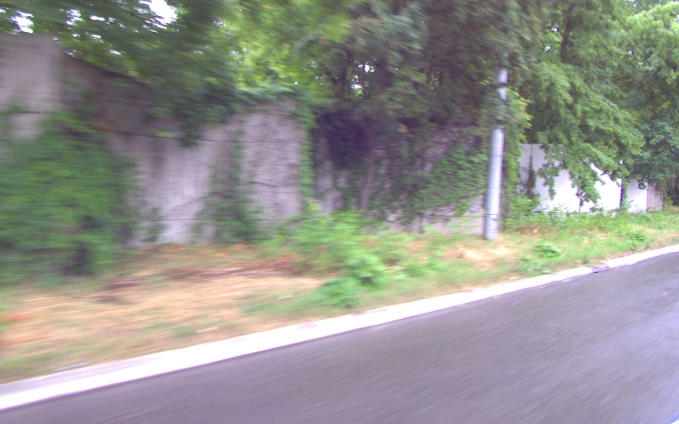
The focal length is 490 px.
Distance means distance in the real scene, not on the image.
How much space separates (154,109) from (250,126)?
111 inches

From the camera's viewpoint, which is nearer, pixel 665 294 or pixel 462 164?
pixel 665 294

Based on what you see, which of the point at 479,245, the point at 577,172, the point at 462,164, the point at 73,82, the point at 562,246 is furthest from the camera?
the point at 577,172

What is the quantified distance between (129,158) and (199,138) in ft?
5.77

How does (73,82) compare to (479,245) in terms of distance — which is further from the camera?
(479,245)

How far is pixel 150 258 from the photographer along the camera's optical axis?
303 inches

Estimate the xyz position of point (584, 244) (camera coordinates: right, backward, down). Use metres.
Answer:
(6.09, -13.12, 0.77)

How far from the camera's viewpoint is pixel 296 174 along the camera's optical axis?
9.60 meters

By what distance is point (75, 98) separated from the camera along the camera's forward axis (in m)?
6.73

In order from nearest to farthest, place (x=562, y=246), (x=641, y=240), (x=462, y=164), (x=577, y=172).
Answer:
(x=562, y=246) → (x=462, y=164) → (x=641, y=240) → (x=577, y=172)

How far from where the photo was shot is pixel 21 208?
5472 mm

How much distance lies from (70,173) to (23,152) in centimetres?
60

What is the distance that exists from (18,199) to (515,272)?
314 inches

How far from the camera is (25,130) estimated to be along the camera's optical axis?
580 cm

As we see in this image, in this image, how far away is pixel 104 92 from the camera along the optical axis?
24.7ft

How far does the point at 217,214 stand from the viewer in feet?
31.1

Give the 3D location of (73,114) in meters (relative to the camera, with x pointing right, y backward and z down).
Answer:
(-3.87, -6.66, -1.37)

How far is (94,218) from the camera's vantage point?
642 cm

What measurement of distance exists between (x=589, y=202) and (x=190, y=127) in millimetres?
17256

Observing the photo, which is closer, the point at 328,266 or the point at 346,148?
the point at 328,266

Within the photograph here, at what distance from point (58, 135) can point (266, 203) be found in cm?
451

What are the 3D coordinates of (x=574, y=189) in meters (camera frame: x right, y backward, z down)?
(8.74, -19.55, -0.84)

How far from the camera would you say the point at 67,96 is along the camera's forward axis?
6494 mm
